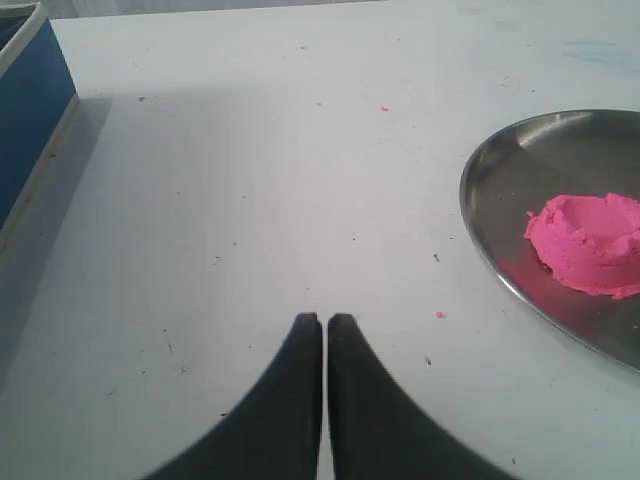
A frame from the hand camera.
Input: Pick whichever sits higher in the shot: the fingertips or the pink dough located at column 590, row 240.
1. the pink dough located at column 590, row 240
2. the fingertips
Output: 1
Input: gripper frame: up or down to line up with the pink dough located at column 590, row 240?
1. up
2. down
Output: 2
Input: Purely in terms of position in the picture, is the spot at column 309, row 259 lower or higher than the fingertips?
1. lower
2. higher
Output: 2
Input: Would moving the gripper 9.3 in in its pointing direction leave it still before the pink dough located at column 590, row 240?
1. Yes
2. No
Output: 2
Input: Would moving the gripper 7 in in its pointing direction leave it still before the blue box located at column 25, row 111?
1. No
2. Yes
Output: 2
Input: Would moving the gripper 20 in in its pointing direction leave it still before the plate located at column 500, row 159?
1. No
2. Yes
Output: 1
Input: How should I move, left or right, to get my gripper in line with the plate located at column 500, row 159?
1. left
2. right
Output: 2
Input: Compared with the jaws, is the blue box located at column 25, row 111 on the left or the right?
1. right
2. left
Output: 2
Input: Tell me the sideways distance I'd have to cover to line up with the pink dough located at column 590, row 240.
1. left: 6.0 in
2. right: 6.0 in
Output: 2
